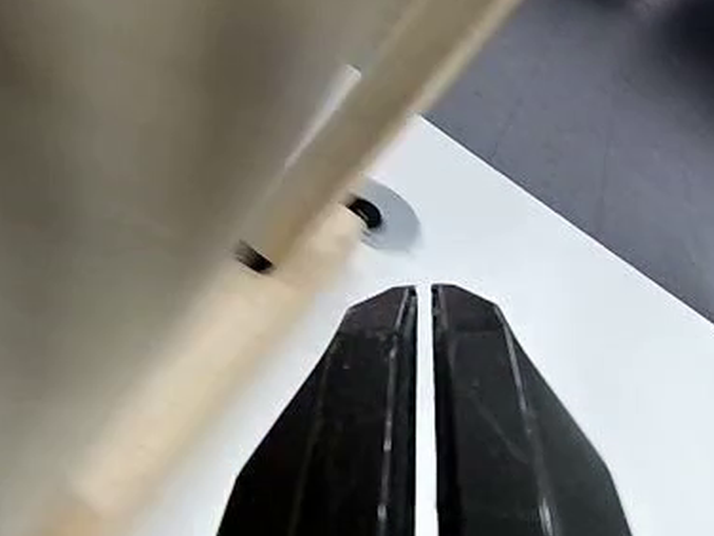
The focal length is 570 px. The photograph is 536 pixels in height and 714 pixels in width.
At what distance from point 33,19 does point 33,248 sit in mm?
27

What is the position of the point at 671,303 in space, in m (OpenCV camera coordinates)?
(0.247, 0.028, 0.427)

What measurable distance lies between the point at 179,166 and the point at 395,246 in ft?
0.923

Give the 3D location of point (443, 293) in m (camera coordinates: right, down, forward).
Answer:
(0.013, 0.004, 0.086)

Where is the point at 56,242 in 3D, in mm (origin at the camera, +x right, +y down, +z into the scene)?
(-30, -3, 63)

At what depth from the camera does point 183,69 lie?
0.166 ft

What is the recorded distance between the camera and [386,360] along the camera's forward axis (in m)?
0.074

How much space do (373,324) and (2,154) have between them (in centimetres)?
4.6

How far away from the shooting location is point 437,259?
0.347m

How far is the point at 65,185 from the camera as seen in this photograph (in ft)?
0.185

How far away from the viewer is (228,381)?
0.789 ft

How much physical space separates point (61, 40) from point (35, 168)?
13 millimetres

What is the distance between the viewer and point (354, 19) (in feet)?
0.185

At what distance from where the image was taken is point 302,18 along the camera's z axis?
0.052m

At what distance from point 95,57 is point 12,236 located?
0.024m

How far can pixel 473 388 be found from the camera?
6.7 cm

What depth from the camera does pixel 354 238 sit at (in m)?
0.326
